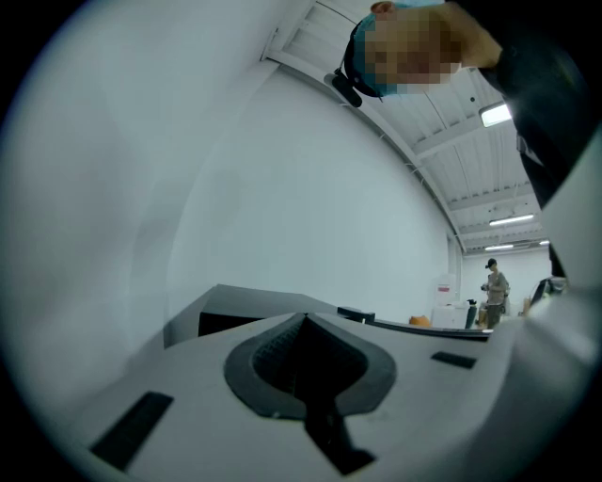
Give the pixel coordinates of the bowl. No bowl in this image
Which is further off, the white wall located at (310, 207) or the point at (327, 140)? The point at (327, 140)
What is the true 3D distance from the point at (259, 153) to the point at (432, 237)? Around 2310 millimeters
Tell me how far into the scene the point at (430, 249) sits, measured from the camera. Around 1519 millimeters
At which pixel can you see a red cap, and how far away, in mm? Not found
